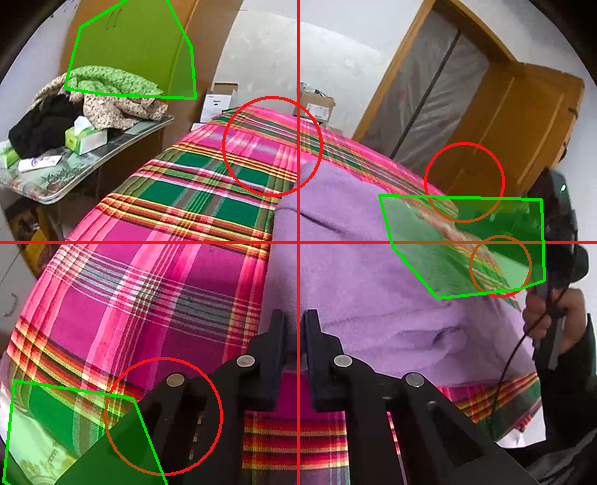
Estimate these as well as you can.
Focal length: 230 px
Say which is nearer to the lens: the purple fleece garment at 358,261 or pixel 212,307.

Pixel 212,307.

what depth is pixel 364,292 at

0.16 m.

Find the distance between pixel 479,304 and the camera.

0.23 m.

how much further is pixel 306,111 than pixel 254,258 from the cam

0.91 m.

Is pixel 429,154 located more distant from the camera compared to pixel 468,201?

Yep.

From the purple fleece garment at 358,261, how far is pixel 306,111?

1.21 m.

